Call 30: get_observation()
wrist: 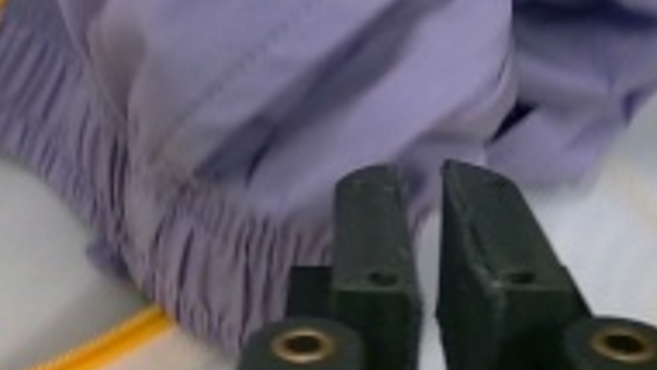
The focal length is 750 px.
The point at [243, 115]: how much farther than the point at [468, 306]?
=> 0.028 meters
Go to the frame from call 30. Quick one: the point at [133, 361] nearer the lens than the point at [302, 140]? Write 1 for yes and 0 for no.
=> 0
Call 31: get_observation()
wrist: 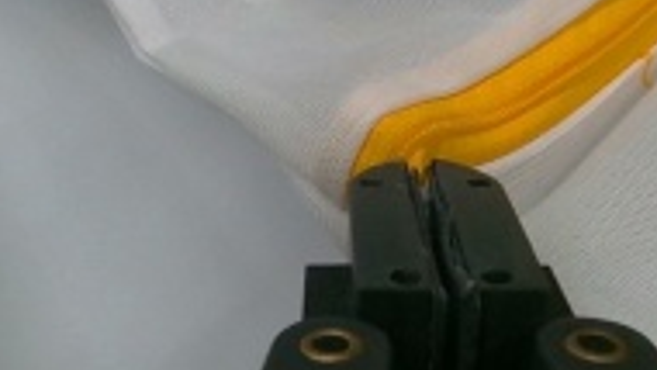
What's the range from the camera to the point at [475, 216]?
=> 0.094 meters
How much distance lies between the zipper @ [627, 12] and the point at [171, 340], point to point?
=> 0.123 meters
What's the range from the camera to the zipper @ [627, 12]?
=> 0.157 meters
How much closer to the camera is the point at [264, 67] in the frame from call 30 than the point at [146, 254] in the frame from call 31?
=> 0.077 meters
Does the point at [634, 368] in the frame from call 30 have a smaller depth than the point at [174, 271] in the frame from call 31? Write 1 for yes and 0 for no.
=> 1
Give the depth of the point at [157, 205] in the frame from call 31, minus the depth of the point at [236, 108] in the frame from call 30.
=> 0.088 meters
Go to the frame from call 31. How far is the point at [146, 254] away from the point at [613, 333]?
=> 0.136 meters
